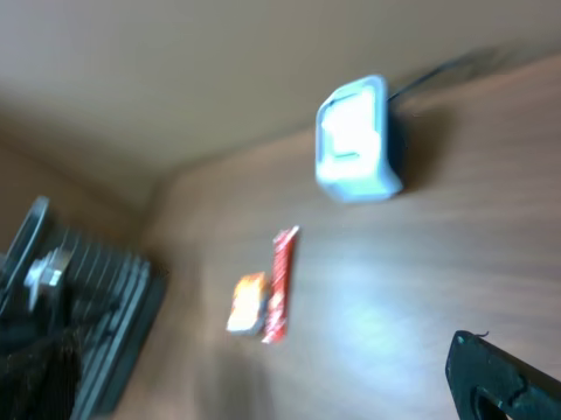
**Can you tell if the spot at pixel x=549, y=368 is more than 200 mm away from the camera?**
yes

**Can you tell if the spot at pixel x=258, y=313 is more than 1000 mm away from the camera?**
no

**Can you tell if the spot at pixel x=264, y=233 is more than 800 mm away from the camera?**
no

**Can you tell if the spot at pixel x=19, y=328 is more than 200 mm away from the camera?**
yes

**Can you tell if the spot at pixel x=52, y=98 is more than 390 mm away from the camera?**
yes

**Can you tell if the spot at pixel x=422, y=104 is more than 740 mm away from the camera?**
no

**Depth estimate for the spot at pixel x=28, y=123, please. Roughly is fine.**
approx. 992 mm

